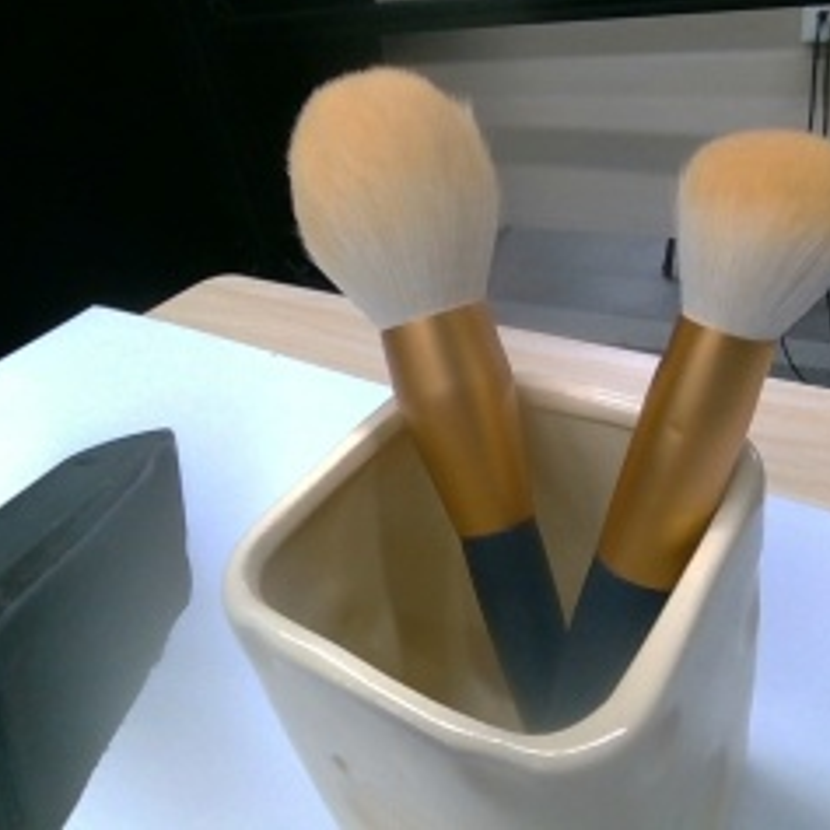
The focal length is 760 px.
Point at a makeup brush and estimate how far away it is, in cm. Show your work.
Location: (386, 155)
Opposite edges: (355, 76), (554, 671)
Span in the image = √((554 - 355)² + (671 - 76)²) = 627 px
Actual span ≈ 12.5 cm
Distance from the camera = focal length · actual span / span in the image = 760 · 12.5 / 627 = 15.2 cm
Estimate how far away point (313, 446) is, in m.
0.349
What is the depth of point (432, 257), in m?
0.142
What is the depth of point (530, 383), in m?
0.169
